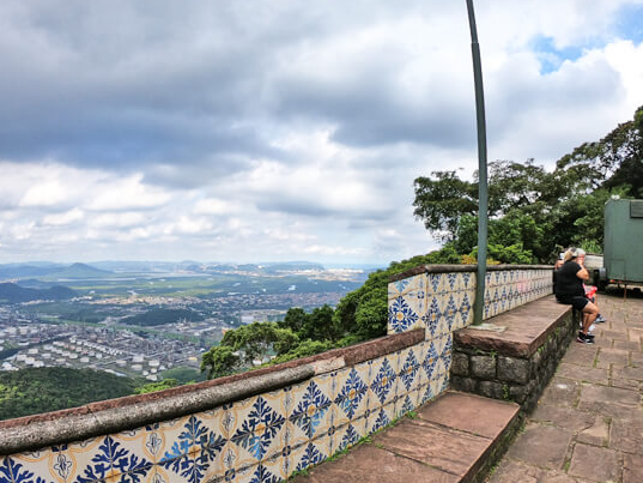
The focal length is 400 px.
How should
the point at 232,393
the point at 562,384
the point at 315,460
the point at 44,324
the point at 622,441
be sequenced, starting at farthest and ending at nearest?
the point at 44,324
the point at 562,384
the point at 622,441
the point at 315,460
the point at 232,393

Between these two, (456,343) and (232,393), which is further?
(456,343)

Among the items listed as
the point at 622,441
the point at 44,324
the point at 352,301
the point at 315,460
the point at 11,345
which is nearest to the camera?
the point at 315,460

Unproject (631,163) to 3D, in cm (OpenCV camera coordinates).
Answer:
(2212, -551, 2978)

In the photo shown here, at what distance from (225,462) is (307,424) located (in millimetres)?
498

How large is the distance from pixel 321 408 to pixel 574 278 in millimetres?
5784

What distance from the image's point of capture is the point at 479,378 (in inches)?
135

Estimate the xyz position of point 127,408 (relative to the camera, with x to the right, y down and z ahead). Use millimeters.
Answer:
(-715, 613, 1399)

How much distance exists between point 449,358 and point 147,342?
202 feet

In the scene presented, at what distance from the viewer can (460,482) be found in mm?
2085

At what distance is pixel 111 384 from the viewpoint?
2915cm

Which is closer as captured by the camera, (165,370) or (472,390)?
(472,390)

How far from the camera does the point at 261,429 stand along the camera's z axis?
72.6 inches

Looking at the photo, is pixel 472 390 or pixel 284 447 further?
pixel 472 390

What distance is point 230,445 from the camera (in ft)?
5.64

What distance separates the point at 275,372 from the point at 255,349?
1506cm

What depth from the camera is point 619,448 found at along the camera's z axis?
2.99 meters

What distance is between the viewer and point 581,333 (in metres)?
6.22

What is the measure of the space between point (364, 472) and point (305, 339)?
42.3 feet

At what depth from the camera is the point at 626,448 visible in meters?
2.99

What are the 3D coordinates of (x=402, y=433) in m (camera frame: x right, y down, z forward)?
(0.53, 1.27, 2.61)

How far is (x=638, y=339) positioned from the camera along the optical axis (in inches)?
253

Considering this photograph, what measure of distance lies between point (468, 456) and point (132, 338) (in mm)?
66782
